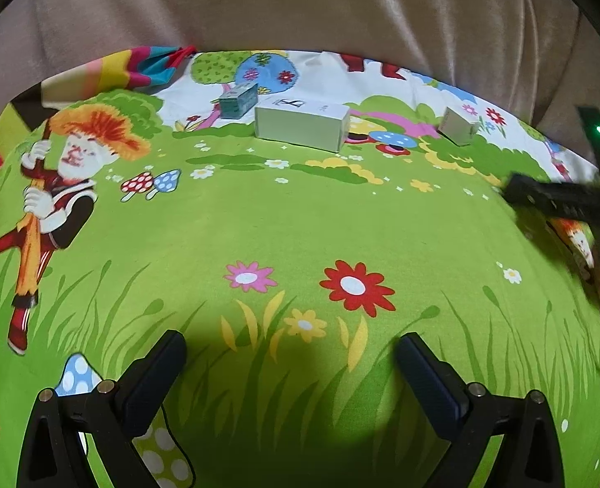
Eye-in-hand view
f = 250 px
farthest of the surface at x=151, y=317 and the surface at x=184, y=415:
the surface at x=151, y=317
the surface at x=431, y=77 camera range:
318 millimeters
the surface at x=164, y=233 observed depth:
154 millimeters
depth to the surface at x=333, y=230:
159 millimeters
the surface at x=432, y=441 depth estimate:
78 millimeters
